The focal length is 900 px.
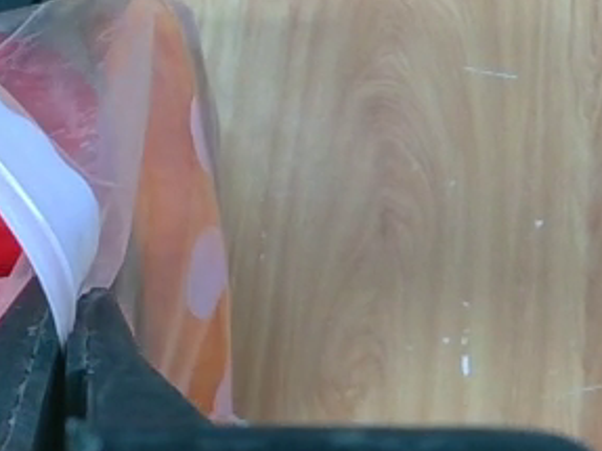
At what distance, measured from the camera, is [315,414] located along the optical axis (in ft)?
1.365

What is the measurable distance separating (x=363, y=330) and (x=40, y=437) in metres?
0.339

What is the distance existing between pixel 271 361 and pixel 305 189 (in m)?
0.081

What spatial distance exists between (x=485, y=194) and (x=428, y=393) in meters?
0.092

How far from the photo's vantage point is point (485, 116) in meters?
0.431

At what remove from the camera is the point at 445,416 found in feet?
1.362

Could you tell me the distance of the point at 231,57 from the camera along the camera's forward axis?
17.20 inches

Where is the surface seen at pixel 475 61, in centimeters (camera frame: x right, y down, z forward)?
(7.6, -7.5, 43.4)

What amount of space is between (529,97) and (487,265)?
78 mm

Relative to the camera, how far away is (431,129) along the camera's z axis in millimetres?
430

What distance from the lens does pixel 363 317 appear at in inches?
16.56

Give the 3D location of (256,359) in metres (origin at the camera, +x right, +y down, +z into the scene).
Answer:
(-0.022, 0.061, 0.419)

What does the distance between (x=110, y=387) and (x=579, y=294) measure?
1.156 ft

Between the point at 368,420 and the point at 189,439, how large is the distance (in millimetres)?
389

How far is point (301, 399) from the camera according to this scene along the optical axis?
16.40 inches

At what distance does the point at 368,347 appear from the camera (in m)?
0.419

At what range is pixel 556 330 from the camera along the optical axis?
419 millimetres

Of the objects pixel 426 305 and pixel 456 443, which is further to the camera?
pixel 426 305

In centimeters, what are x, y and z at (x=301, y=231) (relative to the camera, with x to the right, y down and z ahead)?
(-0.2, 0.3, 42.6)

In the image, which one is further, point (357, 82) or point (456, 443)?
point (357, 82)
